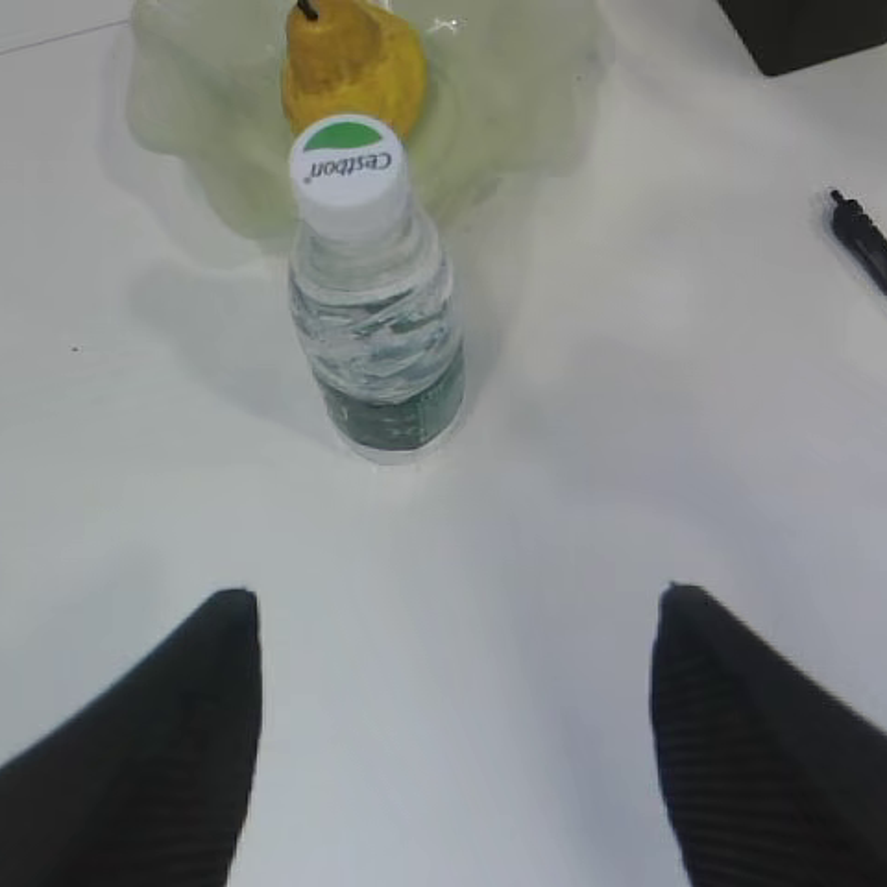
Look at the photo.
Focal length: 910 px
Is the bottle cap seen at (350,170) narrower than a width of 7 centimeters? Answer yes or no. Yes
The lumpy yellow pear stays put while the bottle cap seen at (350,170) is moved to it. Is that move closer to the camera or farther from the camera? Farther
